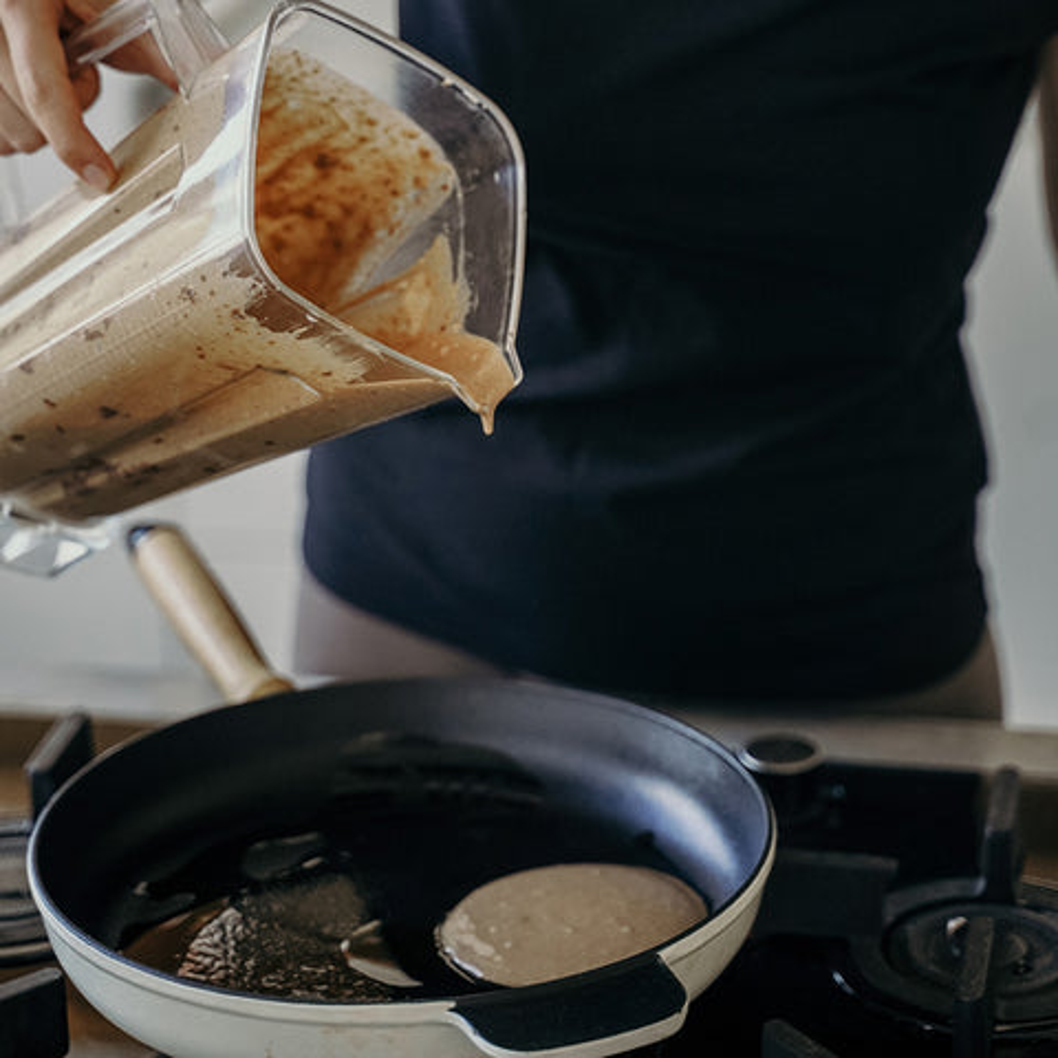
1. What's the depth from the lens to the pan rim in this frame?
756 millimetres
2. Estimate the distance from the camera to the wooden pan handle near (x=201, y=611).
1028 millimetres
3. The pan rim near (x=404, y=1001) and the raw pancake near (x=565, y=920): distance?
142 millimetres
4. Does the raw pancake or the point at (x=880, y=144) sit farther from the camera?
the point at (x=880, y=144)
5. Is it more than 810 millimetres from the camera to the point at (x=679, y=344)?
yes
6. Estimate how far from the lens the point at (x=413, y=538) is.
1215 millimetres
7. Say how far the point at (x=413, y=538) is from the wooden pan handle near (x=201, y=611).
207 millimetres
